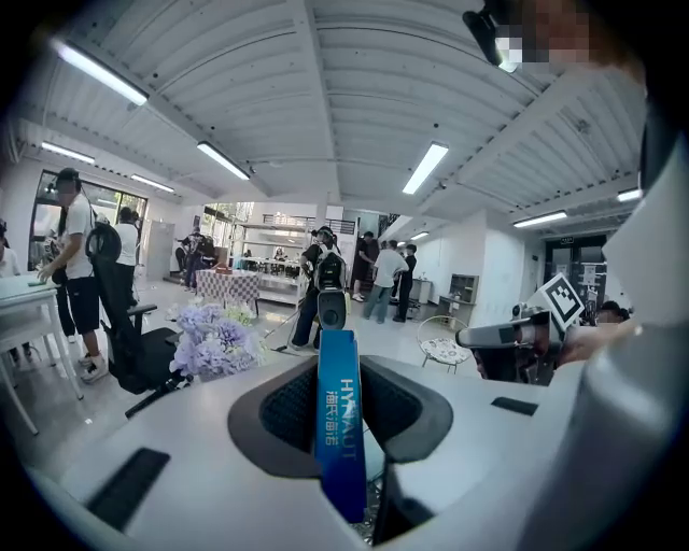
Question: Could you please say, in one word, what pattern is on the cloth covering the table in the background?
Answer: Checkered

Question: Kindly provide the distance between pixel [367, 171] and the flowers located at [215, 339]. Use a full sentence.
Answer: The distance of pixel [367, 171] from the flowers located at [215, 339] is about 3.22 m.

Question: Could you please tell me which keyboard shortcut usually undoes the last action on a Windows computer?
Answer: Ctrl + Z

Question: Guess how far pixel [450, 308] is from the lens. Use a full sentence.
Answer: From where the picture was taken, pixel [450, 308] is about 3.36 m away.

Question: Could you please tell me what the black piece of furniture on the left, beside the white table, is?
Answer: An office chair

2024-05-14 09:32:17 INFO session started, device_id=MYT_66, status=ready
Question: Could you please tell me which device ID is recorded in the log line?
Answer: The device ID in the log line is MYT_66.

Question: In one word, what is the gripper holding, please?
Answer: Box

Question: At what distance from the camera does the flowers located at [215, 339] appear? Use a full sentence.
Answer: The depth of the flowers located at [215, 339] is 0.18 m.

